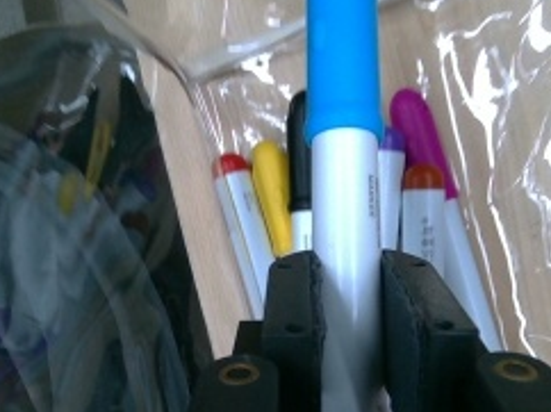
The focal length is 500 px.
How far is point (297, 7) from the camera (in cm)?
20.8
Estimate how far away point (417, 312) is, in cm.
8.0
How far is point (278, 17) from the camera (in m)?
0.209
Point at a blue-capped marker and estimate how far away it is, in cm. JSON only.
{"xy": [342, 124], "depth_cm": 11.5}
